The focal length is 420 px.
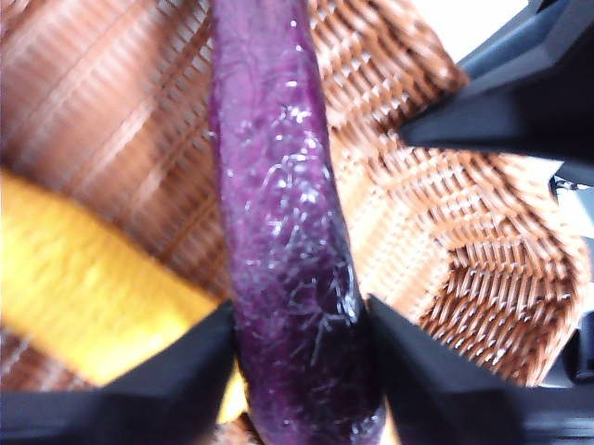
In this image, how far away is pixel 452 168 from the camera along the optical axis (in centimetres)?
19.8

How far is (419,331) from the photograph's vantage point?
0.096 meters

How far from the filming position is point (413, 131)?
16.6 cm

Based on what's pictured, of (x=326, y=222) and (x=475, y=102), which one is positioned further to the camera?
(x=475, y=102)

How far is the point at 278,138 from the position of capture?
10.2 centimetres

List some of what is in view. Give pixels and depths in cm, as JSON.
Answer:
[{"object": "purple eggplant", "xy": [279, 213], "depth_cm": 10.0}]

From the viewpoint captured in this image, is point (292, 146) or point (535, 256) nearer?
point (292, 146)

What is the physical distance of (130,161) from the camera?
0.558 ft

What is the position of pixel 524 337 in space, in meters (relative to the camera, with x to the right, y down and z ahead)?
(0.110, 0.057, 0.211)

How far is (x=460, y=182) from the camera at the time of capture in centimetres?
20.3

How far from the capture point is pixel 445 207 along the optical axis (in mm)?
221

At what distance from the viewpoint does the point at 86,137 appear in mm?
163

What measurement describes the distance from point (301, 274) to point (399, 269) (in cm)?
15.1

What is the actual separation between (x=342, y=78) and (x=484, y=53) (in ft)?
0.186

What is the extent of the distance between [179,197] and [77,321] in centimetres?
6.3

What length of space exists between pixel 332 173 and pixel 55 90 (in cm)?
11.8

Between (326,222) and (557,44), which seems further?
(557,44)

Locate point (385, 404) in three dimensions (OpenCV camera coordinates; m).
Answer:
(0.015, 0.034, 0.078)
